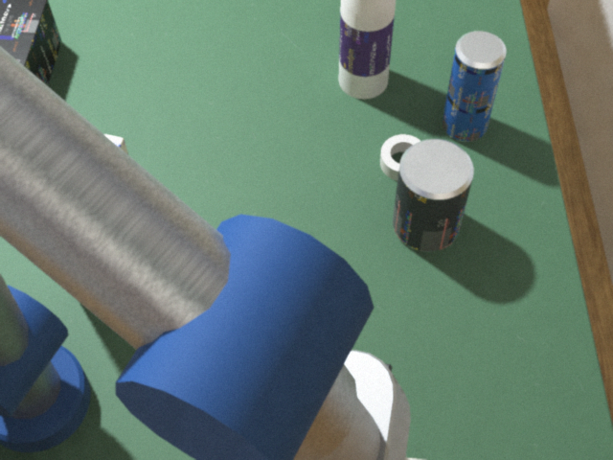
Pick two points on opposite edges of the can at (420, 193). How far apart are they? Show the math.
True size ≈ 7.1 cm
Edge pixels: (396, 189), (466, 201)
Size in pixels = √((466 - 396)² + (201 - 189)²) = 71 px
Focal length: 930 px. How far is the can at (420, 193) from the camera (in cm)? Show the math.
Depth = focal length × true size / size in pixels = 930 × 7.1 / 71 = 93.0 cm
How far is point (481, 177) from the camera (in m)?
1.052
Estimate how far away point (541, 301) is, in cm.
97.0
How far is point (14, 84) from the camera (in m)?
0.377
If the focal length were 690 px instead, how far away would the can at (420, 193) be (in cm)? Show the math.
Depth = focal length × true size / size in pixels = 690 × 7.1 / 71 = 69.0 cm
